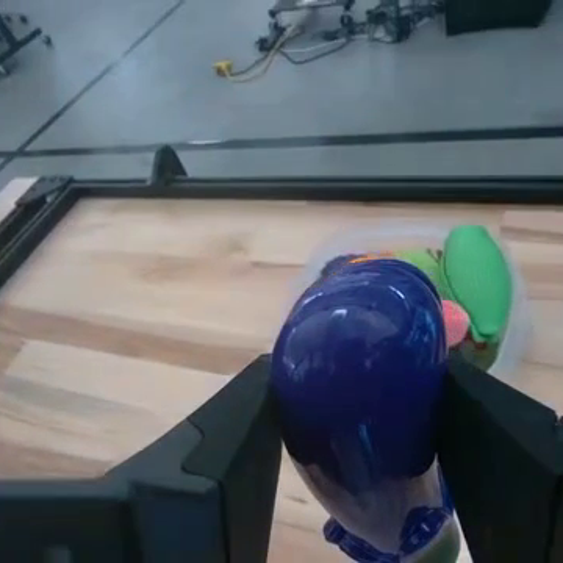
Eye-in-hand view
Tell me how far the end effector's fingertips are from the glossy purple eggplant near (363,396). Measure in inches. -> 0.9 inches
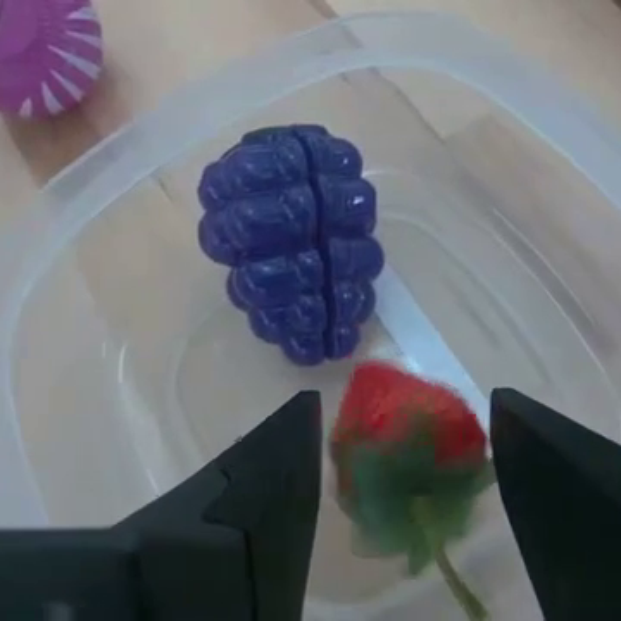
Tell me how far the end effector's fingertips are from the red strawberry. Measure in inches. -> 0.4 inches
